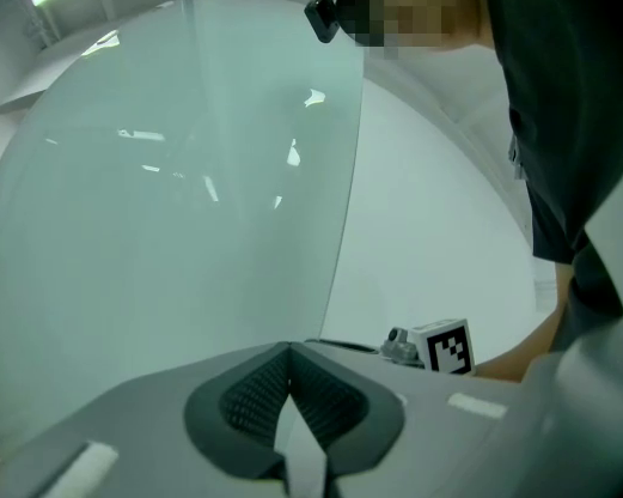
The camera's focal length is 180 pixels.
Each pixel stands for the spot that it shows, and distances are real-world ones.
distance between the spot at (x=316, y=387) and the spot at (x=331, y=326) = 39 cm.
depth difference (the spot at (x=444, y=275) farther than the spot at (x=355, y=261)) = 8 cm.
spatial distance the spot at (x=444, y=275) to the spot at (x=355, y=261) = 37 cm.
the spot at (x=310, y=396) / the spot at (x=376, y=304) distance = 44 cm.
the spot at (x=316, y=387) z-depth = 7 cm.
